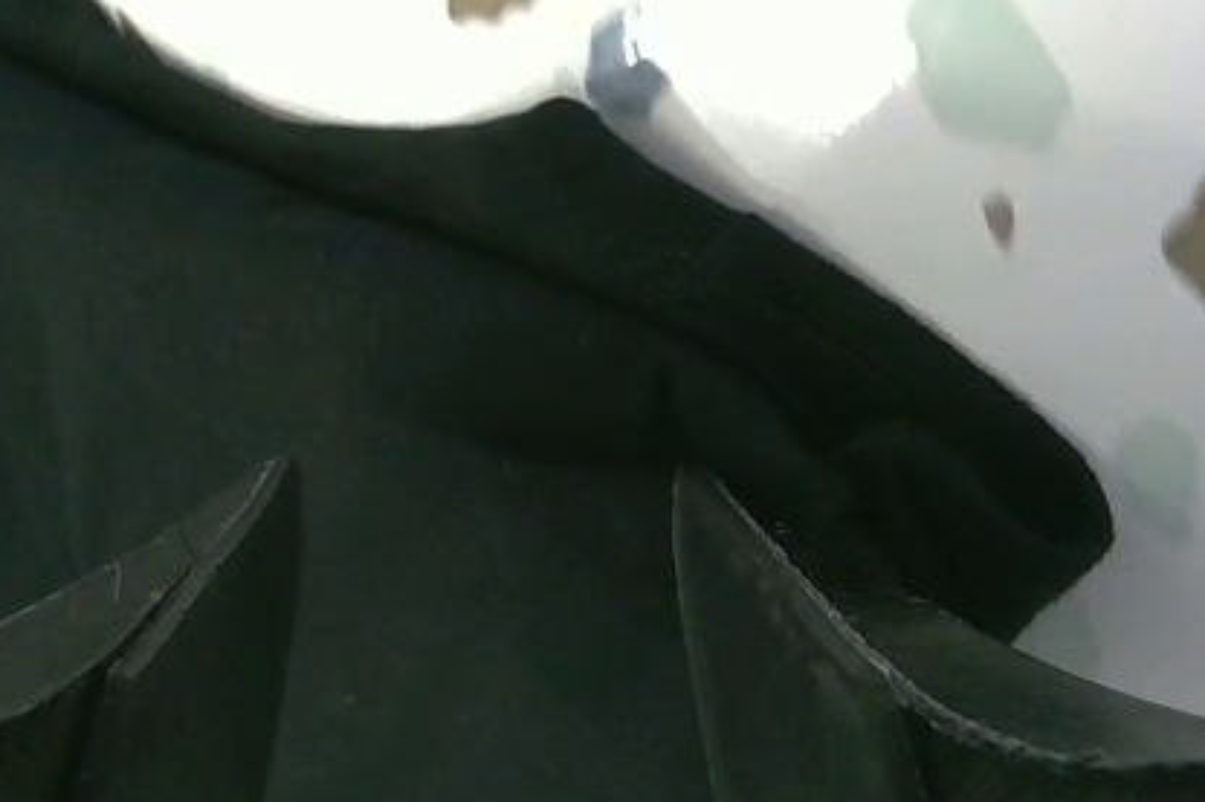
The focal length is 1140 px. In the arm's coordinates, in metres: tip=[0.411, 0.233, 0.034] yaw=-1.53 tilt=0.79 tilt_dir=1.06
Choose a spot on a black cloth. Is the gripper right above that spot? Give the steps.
Black cloth: at (163, 285)
Going straight down, the gripper lands at: (557, 429)
Error right in the picture ≈ -0.087 m
Error up in the picture ≈ -0.003 m
Picture right, in the arm's axes = (cos(yaw), sin(yaw)) = (cos(-1.53), sin(-1.53)) = (0.041, -0.999)
Picture up, in the arm's axes = (-sin(yaw), cos(yaw)) = (0.999, 0.041)
Move = error right · picture right + error up · picture up = -0.087 · (0.041, -0.999) + (-0.003) · (0.999, 0.041) = (-0.007, 0.087) m
New position = tip + move = (0.411, 0.233) + (-0.007, 0.087) = (0.404, 0.320) m
Length of the move = √((-0.007)² + 0.087²) = 0.087 m
Lined up (within 0.02 m)? 0.087 ≥ 0.02, so no
